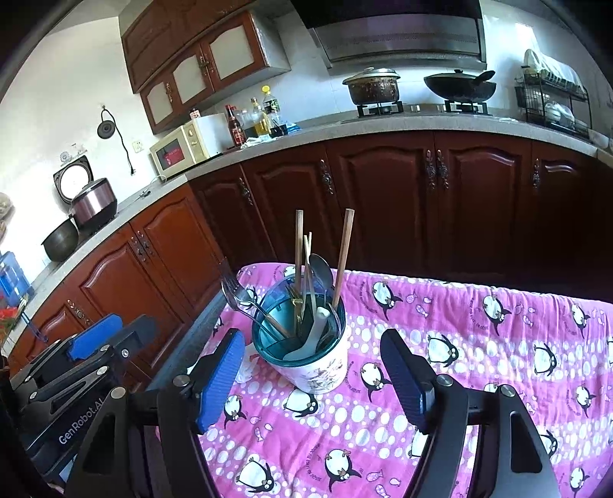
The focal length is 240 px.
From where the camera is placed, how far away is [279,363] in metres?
0.252

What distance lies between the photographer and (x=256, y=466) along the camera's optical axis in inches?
9.23

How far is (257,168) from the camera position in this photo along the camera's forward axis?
3.095 feet

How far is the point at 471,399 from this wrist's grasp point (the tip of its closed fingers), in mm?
90

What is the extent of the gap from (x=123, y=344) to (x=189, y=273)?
121.7cm

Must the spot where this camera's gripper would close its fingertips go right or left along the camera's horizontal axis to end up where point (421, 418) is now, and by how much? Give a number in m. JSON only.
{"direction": "right", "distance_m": 0.040}

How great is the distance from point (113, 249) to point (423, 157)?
129.2cm

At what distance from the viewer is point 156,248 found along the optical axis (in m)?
0.986

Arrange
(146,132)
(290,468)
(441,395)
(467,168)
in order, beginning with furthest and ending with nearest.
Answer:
(146,132) → (467,168) → (290,468) → (441,395)

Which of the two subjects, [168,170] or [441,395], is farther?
[168,170]

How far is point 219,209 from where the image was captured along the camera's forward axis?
1.179 m

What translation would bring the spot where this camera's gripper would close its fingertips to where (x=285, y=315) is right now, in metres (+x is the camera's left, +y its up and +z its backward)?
(0.035, -0.026, -0.203)

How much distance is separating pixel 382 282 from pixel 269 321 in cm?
20.1

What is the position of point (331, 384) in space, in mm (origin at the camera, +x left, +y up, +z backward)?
(-32, -158, -305)

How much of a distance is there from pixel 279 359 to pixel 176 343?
1.114 metres

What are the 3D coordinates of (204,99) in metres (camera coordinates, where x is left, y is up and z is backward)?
(0.623, 1.029, -1.026)

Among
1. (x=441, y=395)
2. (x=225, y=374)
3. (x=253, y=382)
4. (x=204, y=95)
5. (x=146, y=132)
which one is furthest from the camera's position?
(x=146, y=132)

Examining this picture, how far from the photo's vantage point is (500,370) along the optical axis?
0.786 ft

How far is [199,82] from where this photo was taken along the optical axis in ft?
3.101

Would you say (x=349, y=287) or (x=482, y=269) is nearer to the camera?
(x=349, y=287)

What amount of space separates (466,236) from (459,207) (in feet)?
0.446

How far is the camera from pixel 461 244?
0.825m

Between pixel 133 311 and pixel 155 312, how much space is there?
0.131 m

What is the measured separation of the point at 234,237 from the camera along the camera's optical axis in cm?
128.4

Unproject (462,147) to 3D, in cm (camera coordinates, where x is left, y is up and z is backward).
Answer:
(-52.0, 42.4, -59.5)

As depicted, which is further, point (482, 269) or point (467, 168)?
point (482, 269)

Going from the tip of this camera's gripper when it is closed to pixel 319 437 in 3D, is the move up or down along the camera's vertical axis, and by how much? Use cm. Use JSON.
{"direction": "down", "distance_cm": 18.5}
